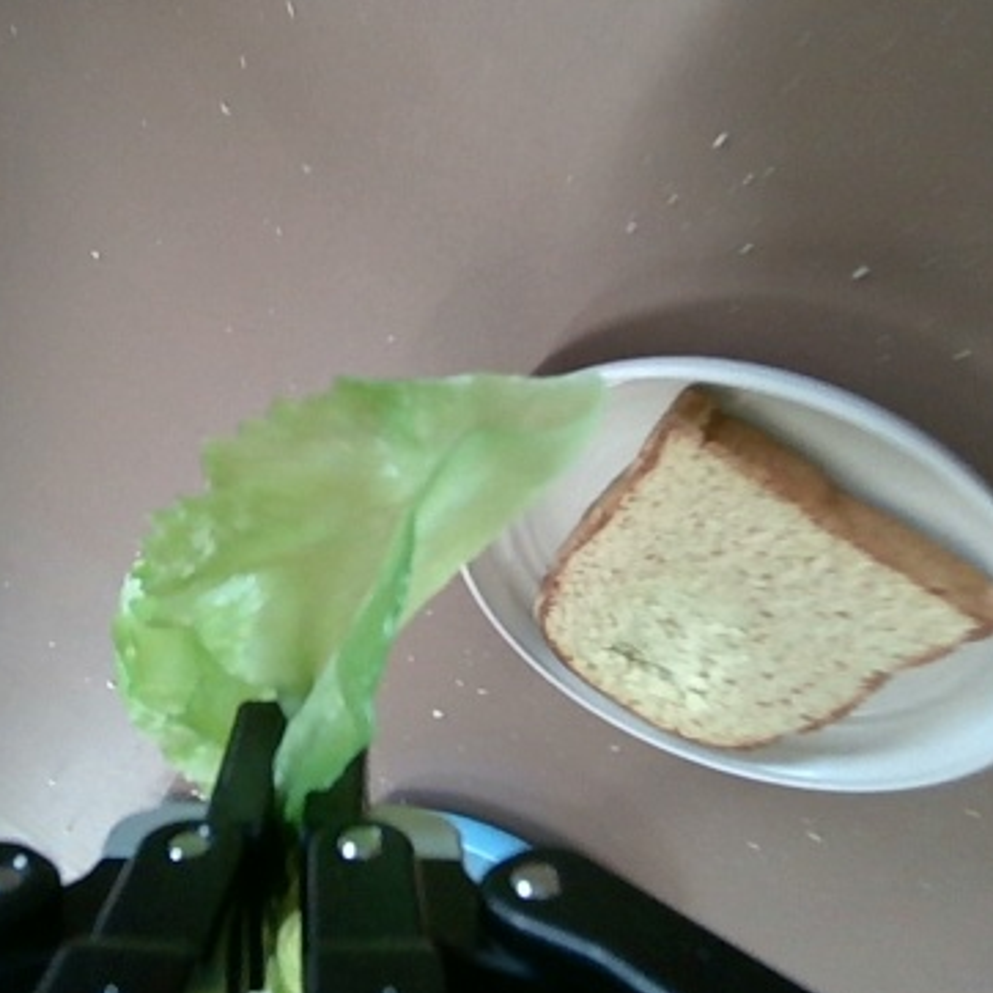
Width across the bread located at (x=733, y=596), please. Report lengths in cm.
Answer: About 10.9 centimetres, judging by the image.
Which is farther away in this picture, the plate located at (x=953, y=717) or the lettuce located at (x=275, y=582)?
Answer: The farther one is the plate.
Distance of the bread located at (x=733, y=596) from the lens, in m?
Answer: About 0.352 metres.
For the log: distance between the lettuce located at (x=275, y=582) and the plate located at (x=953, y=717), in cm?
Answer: Looks like 29.1 centimetres.
